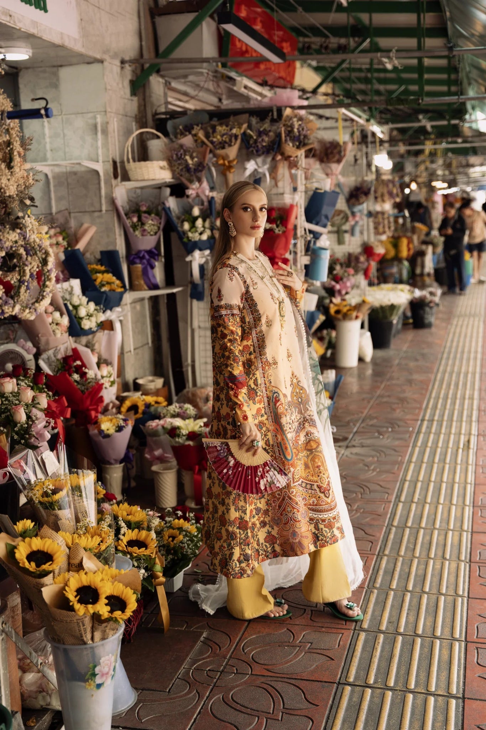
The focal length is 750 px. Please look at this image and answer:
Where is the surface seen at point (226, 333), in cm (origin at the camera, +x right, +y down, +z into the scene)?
(-7, -13, 298)

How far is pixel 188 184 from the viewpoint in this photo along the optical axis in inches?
220

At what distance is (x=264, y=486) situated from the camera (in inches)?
119

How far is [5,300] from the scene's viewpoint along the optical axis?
10.7 ft

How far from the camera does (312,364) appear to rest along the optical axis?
3.33 meters

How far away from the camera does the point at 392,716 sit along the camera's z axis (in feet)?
8.55

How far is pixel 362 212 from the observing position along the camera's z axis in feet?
35.8

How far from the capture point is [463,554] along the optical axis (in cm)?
387

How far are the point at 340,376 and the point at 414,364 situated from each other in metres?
2.58

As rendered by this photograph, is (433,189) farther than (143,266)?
Yes

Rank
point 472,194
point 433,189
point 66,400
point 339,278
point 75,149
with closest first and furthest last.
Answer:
1. point 66,400
2. point 75,149
3. point 339,278
4. point 433,189
5. point 472,194

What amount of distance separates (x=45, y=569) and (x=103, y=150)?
147 inches

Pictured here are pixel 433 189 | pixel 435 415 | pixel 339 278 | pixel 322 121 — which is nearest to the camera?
pixel 435 415

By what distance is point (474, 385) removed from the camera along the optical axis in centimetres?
784

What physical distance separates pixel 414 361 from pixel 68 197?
5079mm

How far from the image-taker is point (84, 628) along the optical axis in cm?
232

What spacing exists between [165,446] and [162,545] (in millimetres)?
1403

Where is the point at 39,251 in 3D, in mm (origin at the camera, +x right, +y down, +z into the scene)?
(-934, -521, 3430)

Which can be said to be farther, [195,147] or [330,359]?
[330,359]

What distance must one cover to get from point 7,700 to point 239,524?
3.57 ft

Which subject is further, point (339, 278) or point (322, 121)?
point (322, 121)

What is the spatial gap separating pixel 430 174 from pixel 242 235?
61.1ft

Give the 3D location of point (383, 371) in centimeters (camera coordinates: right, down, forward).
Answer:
(161, 8, 857)
